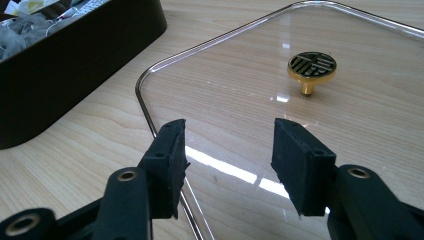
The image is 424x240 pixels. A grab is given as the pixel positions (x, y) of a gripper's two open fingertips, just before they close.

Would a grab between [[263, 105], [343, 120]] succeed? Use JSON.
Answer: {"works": false, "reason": "slips"}

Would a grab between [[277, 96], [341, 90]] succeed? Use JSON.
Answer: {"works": true}

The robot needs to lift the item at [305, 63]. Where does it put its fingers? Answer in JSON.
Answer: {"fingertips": [[272, 81], [345, 91]]}

